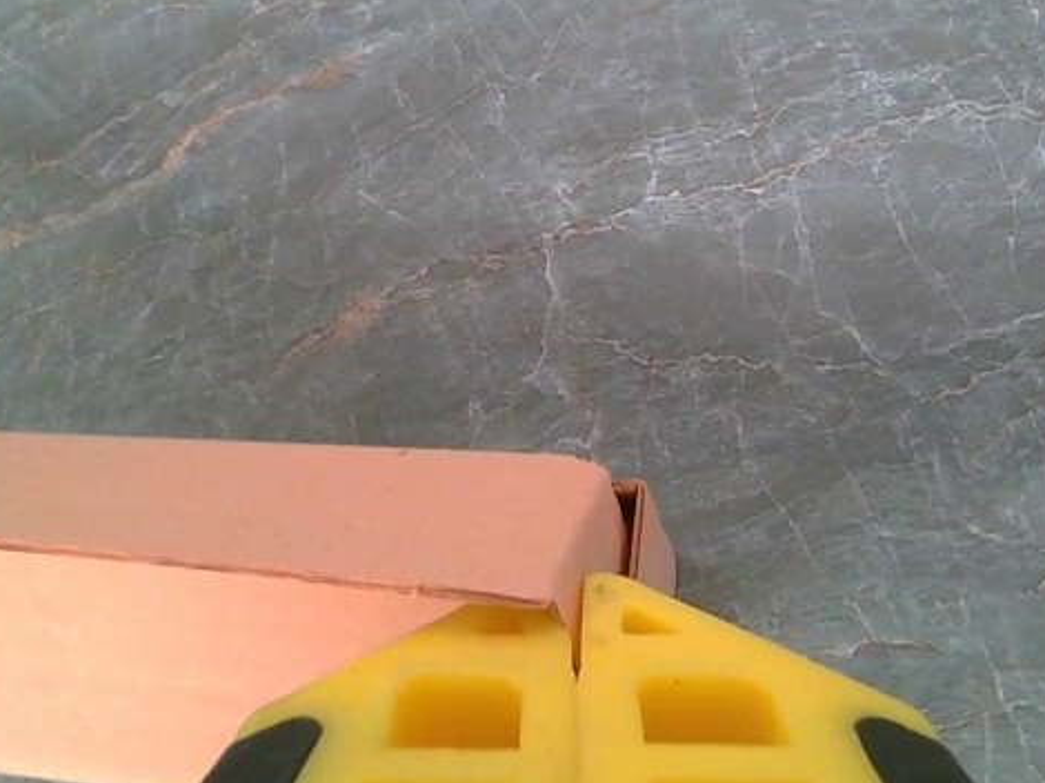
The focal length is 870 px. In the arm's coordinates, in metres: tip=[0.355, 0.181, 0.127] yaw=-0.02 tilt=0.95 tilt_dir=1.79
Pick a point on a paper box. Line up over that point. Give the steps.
Paper box: at (90, 603)
Spot straight below the gripper: (751, 674)
Offset right in the picture ≈ -0.051 m
Offset up in the picture ≈ 0.001 m
Picture right, in the arm's axes = (cos(yaw), sin(yaw)) = (cos(-0.02), sin(-0.02)) = (1.000, -0.020)
Picture up, in the arm's axes = (-sin(yaw), cos(yaw)) = (0.020, 1.000)
Move = offset right × picture right + offset up × picture up = -0.051 × (1.000, -0.020) + 0.001 × (0.020, 1.000) = (-0.051, 0.002) m
Target = tip + move = (0.355, 0.181) + (-0.051, 0.002) = (0.304, 0.183) m
Distance to move = √((-0.051)² + 0.002²) = 0.051 m
Lined up already (within 0.02 m)? 0.051 ≥ 0.02, so no
